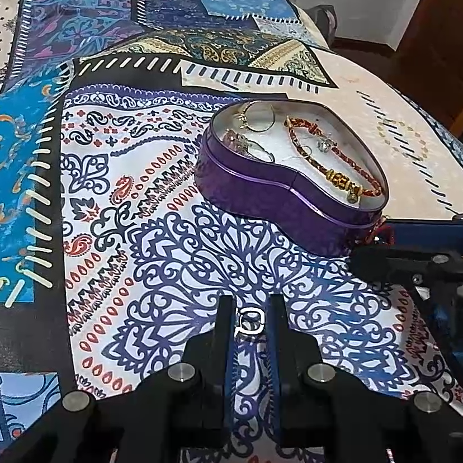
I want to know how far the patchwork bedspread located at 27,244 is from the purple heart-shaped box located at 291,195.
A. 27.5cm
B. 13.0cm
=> B.
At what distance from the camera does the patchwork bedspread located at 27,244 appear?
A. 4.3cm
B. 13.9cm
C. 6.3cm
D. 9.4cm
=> B.
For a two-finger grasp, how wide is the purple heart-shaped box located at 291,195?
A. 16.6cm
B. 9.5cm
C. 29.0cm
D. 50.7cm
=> B.
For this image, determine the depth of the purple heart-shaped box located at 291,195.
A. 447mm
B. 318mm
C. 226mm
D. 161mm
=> D.
